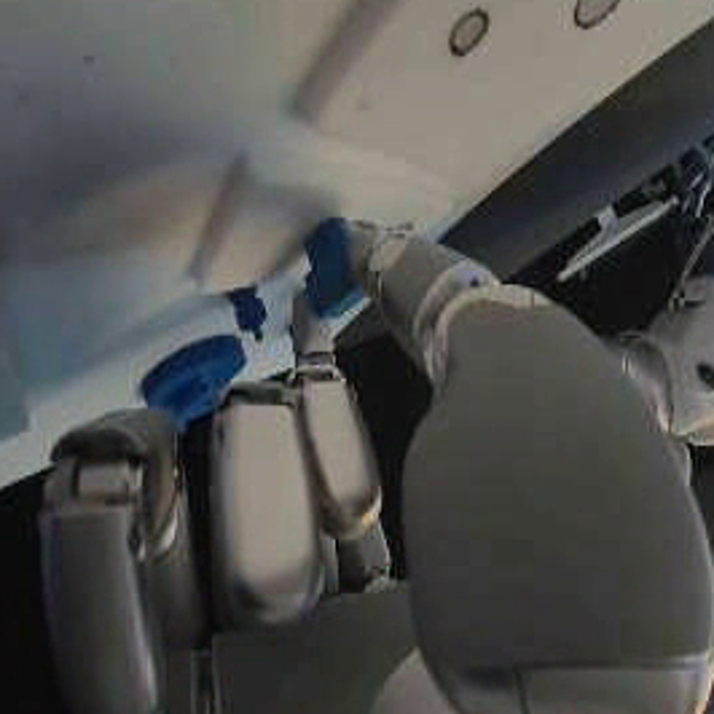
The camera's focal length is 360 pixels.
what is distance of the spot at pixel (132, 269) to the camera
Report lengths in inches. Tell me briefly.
Looks like 3.9 in.
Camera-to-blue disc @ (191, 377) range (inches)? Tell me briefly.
Depth: 7.3 in.
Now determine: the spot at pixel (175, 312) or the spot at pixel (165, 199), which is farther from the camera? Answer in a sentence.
That's the spot at pixel (175, 312).
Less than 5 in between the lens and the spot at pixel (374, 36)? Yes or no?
Yes
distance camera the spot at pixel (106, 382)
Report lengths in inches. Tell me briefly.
Depth: 5.9 in.
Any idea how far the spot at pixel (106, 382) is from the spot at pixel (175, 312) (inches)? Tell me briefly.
Just about 2.0 in.
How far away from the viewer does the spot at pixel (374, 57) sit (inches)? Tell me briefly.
Depth: 3.0 in.
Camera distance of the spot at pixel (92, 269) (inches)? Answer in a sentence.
The depth is 3.5 in.
